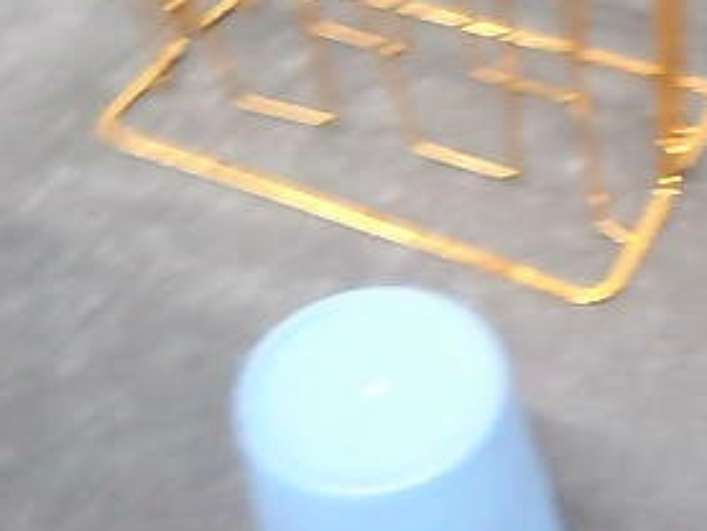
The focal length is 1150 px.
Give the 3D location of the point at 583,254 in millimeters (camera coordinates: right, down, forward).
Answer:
(80, -5, 401)

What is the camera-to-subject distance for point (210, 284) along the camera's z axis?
422 millimetres

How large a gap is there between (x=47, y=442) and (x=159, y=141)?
144 millimetres

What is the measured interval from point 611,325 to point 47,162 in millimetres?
236

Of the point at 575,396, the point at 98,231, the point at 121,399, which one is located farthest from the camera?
the point at 98,231

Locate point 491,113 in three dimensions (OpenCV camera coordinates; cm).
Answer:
(5.5, -6.1, 46.2)

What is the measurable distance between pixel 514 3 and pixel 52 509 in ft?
0.941

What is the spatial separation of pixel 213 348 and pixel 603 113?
0.177 m

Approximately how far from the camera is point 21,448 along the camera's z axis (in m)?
0.385

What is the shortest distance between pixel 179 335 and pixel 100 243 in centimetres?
5.9

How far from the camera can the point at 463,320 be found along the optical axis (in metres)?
0.248

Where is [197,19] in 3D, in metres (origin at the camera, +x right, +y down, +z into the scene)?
(-0.066, -0.107, 0.535)

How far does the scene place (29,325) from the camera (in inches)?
16.63

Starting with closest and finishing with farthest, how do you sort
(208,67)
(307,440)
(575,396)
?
(307,440) → (575,396) → (208,67)

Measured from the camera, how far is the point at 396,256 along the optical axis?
415 mm

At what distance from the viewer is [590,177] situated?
1.379ft

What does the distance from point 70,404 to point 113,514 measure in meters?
0.049

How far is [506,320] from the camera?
1.268 feet

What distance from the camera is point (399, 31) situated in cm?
50.9

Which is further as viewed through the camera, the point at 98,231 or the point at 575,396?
the point at 98,231

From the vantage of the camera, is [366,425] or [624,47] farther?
[624,47]

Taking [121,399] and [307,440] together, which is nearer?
[307,440]

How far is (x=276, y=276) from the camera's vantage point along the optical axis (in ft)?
1.375
